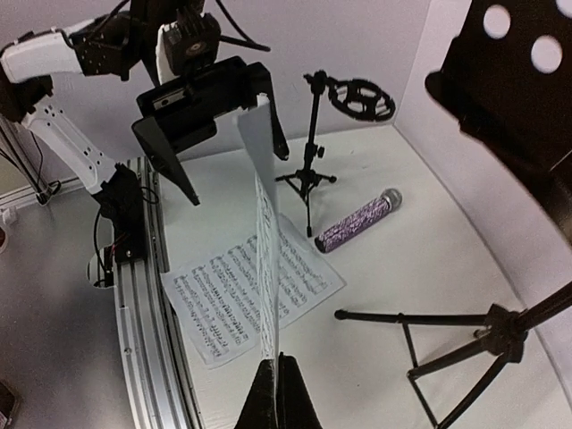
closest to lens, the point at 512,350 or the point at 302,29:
the point at 512,350
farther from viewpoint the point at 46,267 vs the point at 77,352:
the point at 46,267
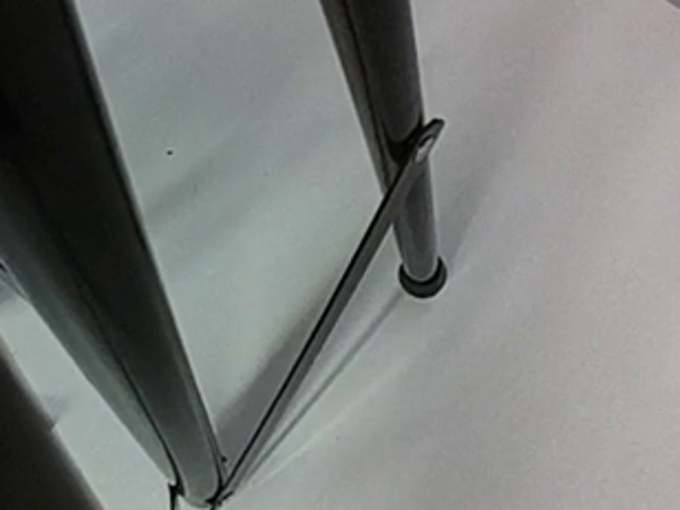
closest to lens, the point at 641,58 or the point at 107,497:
the point at 107,497
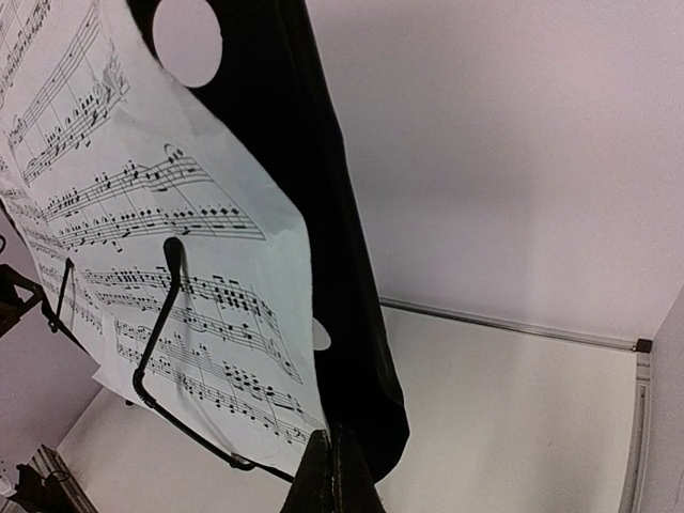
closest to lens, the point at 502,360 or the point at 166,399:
the point at 166,399
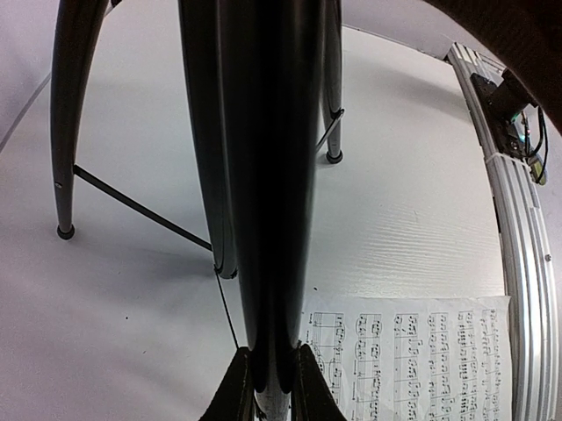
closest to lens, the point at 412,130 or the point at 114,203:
the point at 114,203
